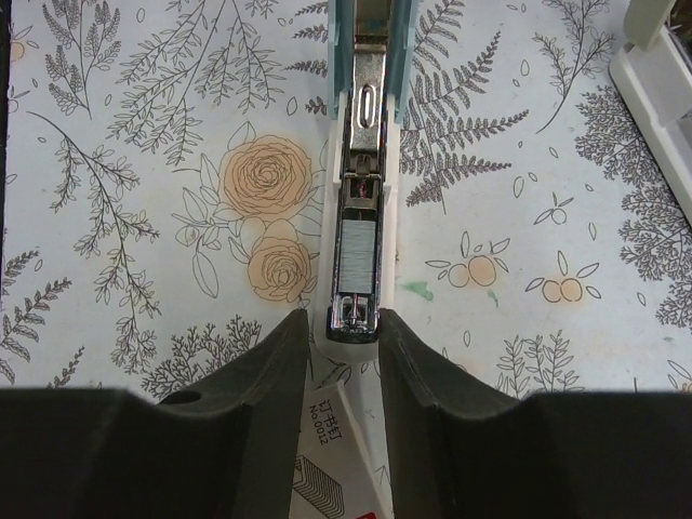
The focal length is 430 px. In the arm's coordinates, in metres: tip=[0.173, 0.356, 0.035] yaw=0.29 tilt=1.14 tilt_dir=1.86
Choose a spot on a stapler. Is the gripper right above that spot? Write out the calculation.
Stapler: pixel (371, 31)
Spot straight below the gripper: (342, 318)
Gap right in the image ≈ 0.009 m
Gap up in the image ≈ 0.093 m
Image right, in the arm's axes = (cos(yaw), sin(yaw)) = (cos(0.29), sin(0.29)) = (0.958, 0.286)
Image up, in the arm's axes = (-sin(yaw), cos(yaw)) = (-0.286, 0.958)
Move = gap right × image right + gap up × image up = 0.009 × (0.958, 0.286) + 0.093 × (-0.286, 0.958) = (-0.018, 0.092) m
Goal = tip + move = (0.173, 0.356) + (-0.018, 0.092) = (0.155, 0.448) m
Distance to move = √((-0.018)² + 0.092²) = 0.094 m
Lined up (within 0.02 m)? 0.094 ≥ 0.02, so no
